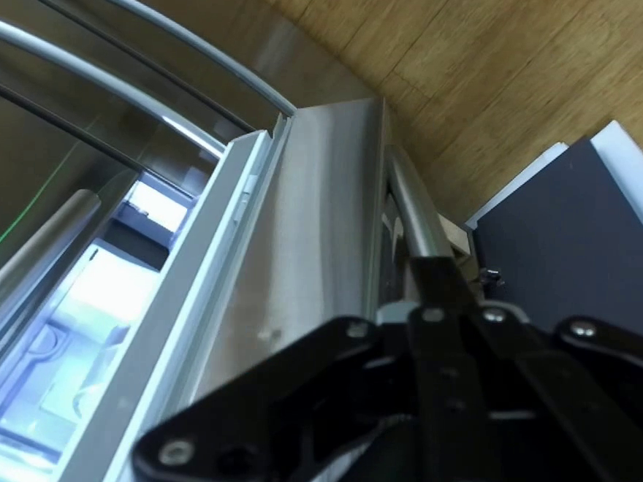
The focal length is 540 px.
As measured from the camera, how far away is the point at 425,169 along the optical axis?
146.1 cm

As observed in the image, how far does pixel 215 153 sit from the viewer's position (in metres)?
0.704

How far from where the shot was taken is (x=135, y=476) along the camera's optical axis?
81 millimetres

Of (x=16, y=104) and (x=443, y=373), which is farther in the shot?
(x=16, y=104)

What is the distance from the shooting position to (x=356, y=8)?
125.7cm

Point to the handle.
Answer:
(411, 201)

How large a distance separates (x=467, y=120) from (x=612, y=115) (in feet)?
1.167

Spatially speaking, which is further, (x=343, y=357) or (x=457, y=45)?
(x=457, y=45)

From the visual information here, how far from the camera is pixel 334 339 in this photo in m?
0.118

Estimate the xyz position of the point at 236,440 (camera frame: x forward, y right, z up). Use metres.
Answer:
(0.090, -0.014, -0.033)

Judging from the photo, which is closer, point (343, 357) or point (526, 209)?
point (343, 357)

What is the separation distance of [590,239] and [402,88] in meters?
0.578

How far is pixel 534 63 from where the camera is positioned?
1278 millimetres

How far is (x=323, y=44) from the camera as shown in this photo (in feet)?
4.318

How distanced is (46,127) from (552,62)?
1120 mm

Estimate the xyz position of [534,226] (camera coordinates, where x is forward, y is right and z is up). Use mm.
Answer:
(1257, 503, 35)

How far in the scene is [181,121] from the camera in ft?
2.235

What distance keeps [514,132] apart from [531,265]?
389mm
